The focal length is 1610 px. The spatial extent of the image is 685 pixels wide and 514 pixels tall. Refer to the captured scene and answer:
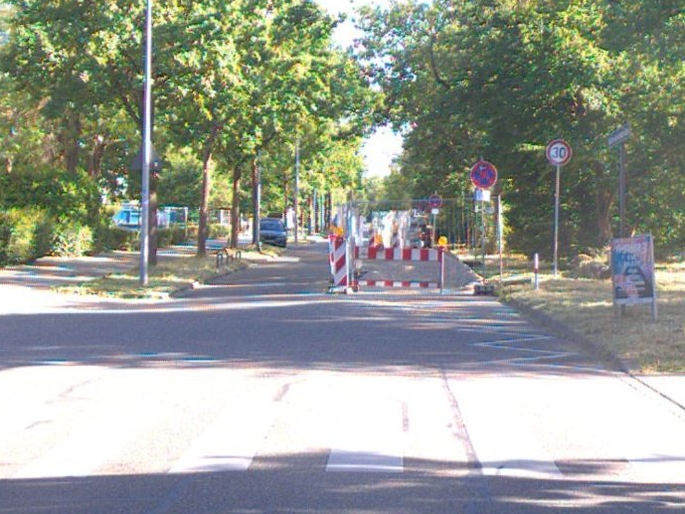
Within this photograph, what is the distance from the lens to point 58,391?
15.4m

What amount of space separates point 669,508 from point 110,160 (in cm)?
6848

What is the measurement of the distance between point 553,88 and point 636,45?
10.1 ft

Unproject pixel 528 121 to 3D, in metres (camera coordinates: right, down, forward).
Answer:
(5.67, -3.92, 48.67)

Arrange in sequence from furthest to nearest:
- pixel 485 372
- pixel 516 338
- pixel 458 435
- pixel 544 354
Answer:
pixel 516 338, pixel 544 354, pixel 485 372, pixel 458 435

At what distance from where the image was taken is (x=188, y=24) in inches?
1699

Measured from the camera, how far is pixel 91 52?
135 ft

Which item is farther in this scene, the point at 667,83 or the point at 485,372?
the point at 667,83

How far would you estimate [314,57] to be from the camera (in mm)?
57988

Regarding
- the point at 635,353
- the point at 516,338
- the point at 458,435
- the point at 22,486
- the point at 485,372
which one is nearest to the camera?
the point at 22,486

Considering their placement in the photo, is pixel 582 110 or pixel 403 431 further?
pixel 582 110

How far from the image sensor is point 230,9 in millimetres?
42354

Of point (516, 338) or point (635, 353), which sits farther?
point (516, 338)

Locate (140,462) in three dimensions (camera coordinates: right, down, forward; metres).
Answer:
(-1.30, 1.26, 10.45)

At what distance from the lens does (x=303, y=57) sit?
56900mm

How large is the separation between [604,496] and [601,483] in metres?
0.43

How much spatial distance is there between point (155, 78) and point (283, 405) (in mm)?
34054

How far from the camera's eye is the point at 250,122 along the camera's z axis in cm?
6111

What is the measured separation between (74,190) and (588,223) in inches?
827

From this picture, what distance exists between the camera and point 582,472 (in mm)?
10099

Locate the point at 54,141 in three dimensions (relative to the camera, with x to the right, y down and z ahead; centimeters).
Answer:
(-1108, -423, 6232)

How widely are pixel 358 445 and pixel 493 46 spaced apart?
37093 millimetres

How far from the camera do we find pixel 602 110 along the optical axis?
44255mm
